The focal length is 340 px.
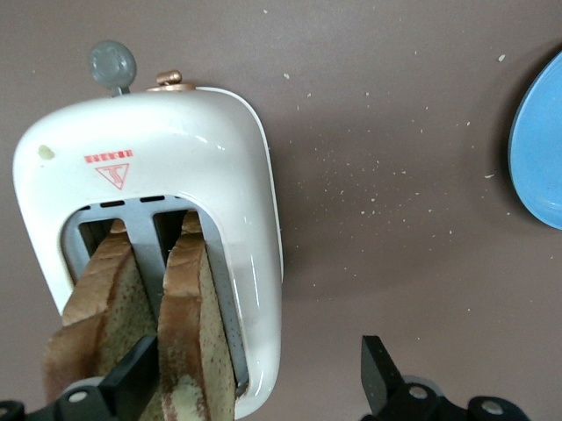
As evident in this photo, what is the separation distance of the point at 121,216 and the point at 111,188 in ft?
0.058

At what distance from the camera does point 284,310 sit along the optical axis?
0.395 metres

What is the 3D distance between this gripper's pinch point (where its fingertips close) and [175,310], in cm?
4.5

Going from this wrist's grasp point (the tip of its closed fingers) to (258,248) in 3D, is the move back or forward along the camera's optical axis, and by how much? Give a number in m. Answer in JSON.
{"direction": "forward", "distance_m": 0.034}

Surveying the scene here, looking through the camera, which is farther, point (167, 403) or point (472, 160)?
point (472, 160)

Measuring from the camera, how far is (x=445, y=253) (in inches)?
14.75

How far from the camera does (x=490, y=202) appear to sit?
0.355 meters

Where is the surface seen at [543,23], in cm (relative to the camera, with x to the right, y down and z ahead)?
(23.0, -16.9, 30.0)

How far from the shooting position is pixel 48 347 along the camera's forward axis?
0.139 meters

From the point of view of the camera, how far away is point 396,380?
114mm

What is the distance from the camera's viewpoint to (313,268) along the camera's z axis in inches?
14.83

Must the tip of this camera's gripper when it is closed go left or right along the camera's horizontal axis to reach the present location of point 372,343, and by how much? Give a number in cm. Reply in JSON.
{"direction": "right", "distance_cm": 4.7}

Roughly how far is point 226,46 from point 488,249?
34.3 centimetres

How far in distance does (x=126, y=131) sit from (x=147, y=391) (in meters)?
0.118

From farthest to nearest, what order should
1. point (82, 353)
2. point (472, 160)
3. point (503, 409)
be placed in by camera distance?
point (472, 160)
point (82, 353)
point (503, 409)

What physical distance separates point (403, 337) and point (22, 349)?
0.458 meters

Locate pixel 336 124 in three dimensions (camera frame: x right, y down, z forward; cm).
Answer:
(5.0, -8.5, 32.5)

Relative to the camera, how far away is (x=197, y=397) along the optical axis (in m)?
0.142

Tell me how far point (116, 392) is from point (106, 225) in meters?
0.120

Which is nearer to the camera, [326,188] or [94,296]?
[94,296]

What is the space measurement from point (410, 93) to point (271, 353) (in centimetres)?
25.8

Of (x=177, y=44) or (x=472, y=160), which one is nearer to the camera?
(x=177, y=44)

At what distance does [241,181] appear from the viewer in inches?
7.18

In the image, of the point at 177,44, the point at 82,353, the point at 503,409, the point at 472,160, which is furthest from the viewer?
the point at 472,160

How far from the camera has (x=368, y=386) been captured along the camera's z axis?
0.449 feet

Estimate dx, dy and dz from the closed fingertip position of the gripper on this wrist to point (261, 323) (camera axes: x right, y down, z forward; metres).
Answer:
(-0.004, 0.005, 0.044)

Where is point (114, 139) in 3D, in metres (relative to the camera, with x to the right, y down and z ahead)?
(-0.083, -0.036, 0.165)
